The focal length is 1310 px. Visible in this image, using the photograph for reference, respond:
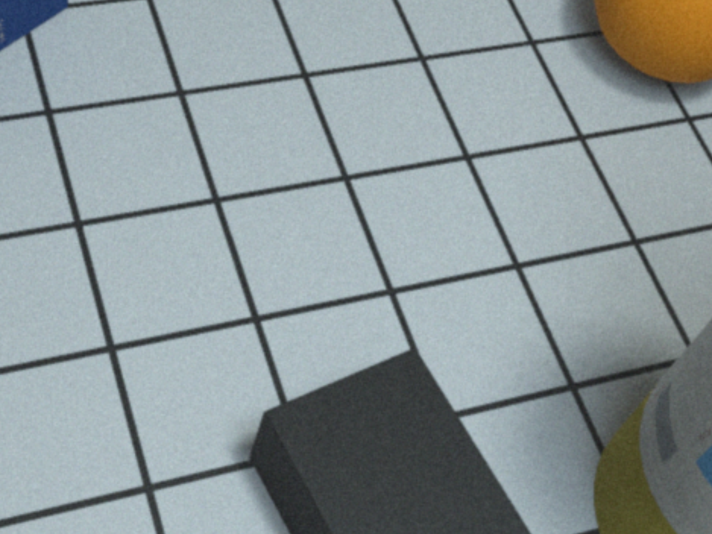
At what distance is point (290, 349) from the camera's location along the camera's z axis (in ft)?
1.387

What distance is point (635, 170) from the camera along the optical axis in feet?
1.610

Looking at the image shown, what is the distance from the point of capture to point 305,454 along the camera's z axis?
0.368 m

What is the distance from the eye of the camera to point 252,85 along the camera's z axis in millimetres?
477

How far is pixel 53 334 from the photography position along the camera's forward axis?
40.9cm

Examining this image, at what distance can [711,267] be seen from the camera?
473 mm

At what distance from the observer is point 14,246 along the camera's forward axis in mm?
423

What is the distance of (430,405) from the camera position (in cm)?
38.4

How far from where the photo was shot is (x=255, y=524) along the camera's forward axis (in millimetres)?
390
